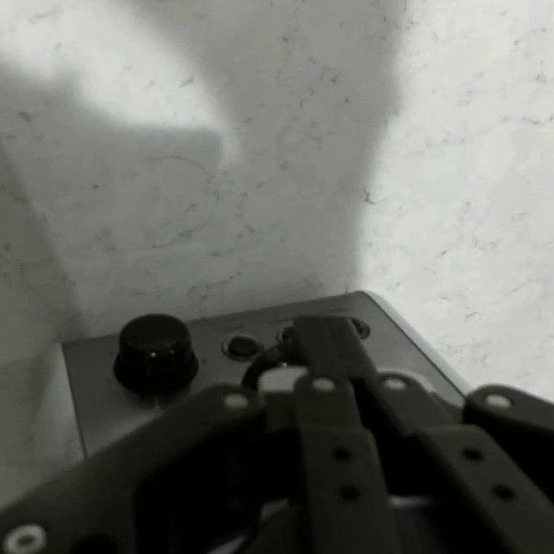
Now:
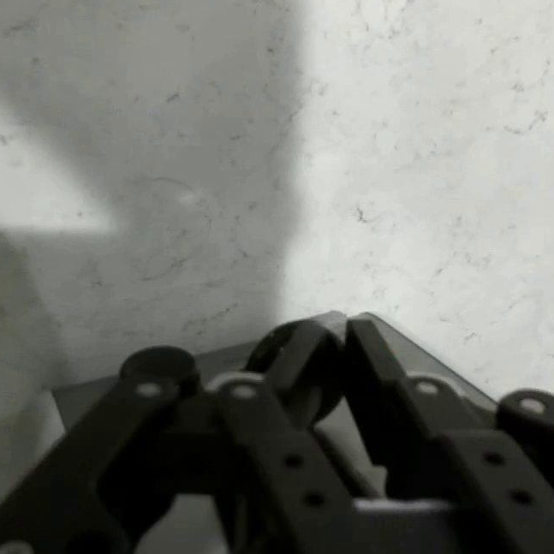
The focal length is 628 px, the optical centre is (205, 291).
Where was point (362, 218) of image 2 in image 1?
[368, 200]
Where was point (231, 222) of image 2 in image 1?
[238, 198]
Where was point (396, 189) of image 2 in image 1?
[404, 174]
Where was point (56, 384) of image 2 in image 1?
[69, 336]
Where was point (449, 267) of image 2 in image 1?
[455, 249]
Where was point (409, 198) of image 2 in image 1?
[418, 182]
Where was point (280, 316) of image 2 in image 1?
[281, 286]
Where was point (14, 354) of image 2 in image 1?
[33, 306]
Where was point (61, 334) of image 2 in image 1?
[75, 291]
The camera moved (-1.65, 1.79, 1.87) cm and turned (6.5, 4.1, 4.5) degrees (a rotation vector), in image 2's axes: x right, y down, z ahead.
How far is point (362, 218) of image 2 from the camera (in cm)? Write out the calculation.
Match in image 1: (368, 200)
Lens distortion: small
With the camera's turn undone = (368, 200) rotated by (-6.5, -4.1, -4.5) degrees = (315, 262)
Parallax in x = 315 − 362 = -47 px
Pixels from centre = 315 − 205 = 110 px
Depth = (focal length × move right − pixels from centre × move ahead) / parallax = (628 × (-1.65) − 110 × 1.87) / (-47) = (-1036.2 − 205.7) / (-47) = -1241.9 / (-47) = 26.4 cm
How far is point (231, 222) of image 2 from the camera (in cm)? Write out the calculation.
Match in image 1: (238, 198)
Lens distortion: small
With the camera's turn undone = (238, 198) rotated by (-6.5, -4.1, -4.5) degrees = (188, 269)
Parallax in y = 269 − 222 = 47 px
Pixels from centre = 269 − 291 = -22 px
Depth = (focal length × move down − pixels from centre × move ahead) / parallax = (628 × 1.79 − (-22) × 1.87) / 47 = (1124.12 − (-41.14)) / 47 = 1165.26 / 47 = 24.8 cm
